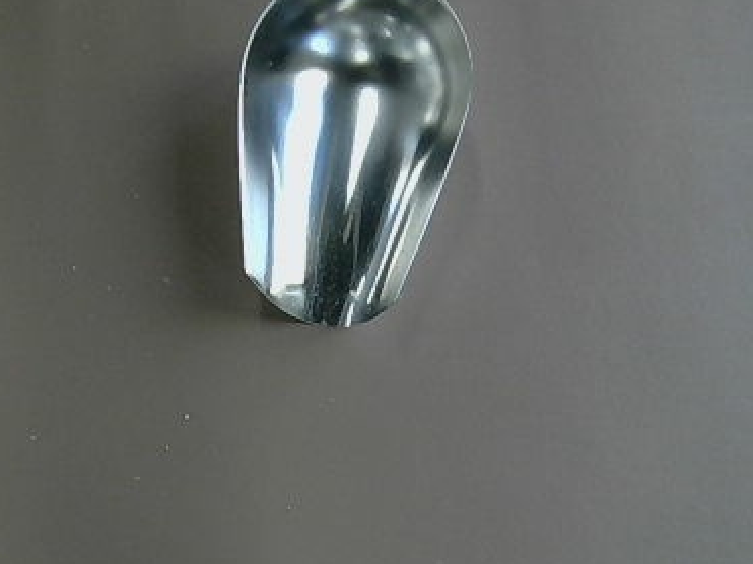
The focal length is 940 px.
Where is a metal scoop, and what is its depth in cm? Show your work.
Location: (356, 65)
Edge pixels: (240, 117), (465, 117)
Span in the image = 465 - 240 = 225 px
Physical span ≈ 9.5 cm
Depth = focal length · physical span / span in the image = 940 · 9.5 / 225 = 39.7 cm
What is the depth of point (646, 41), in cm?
42.4
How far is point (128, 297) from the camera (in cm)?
42.6
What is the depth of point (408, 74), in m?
0.403
